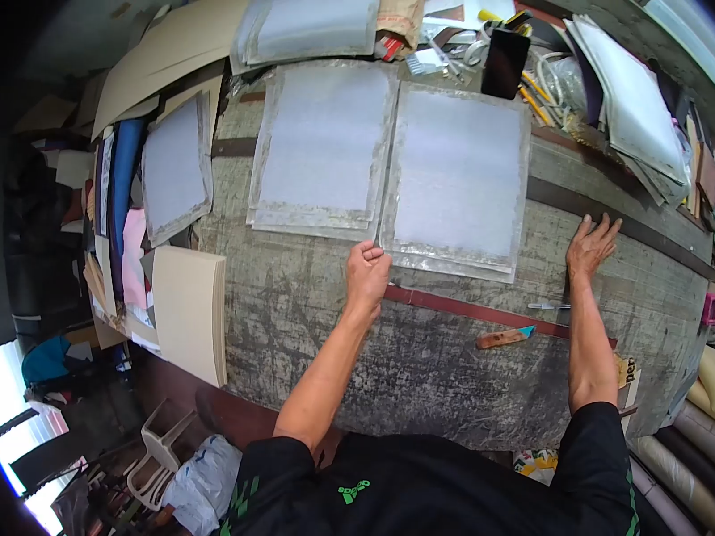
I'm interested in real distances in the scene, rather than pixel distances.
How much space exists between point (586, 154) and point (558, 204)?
0.153 m

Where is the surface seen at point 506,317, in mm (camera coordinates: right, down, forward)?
(286, 93, 466)

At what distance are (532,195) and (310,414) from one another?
537mm

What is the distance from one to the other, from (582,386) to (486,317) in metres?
0.236

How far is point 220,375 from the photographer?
22.33 inches

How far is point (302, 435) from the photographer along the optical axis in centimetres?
33.5

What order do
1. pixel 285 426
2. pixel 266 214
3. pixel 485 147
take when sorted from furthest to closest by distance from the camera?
pixel 266 214, pixel 485 147, pixel 285 426

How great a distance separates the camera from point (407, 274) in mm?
492

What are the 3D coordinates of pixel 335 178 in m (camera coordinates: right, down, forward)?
(-0.043, -0.167, 0.493)

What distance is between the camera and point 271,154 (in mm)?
508

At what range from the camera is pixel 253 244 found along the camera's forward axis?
0.539 meters

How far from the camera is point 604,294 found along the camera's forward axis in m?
0.415

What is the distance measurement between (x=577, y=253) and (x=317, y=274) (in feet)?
1.663

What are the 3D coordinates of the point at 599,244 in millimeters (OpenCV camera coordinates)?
(454, -53, 366)

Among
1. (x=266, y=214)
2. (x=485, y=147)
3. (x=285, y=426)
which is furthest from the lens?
(x=266, y=214)

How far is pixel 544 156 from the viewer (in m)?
0.416

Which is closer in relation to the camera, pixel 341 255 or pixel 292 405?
pixel 292 405

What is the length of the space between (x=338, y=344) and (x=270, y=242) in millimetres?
273

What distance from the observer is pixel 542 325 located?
451mm

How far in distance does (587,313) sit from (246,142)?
736 mm

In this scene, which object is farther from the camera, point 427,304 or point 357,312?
point 427,304

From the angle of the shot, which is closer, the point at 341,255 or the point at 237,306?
the point at 341,255

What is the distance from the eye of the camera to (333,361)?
0.363 meters
